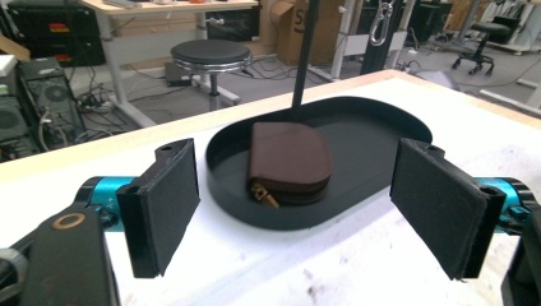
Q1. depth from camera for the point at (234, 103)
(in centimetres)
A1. 178.8 cm

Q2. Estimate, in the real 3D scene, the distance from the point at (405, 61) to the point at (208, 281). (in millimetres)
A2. 3542 mm

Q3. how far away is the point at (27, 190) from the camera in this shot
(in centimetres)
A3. 26.2 cm

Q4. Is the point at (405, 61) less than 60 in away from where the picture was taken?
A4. no

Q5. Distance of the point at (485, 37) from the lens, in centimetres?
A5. 315.3 cm

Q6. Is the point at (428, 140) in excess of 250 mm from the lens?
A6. yes

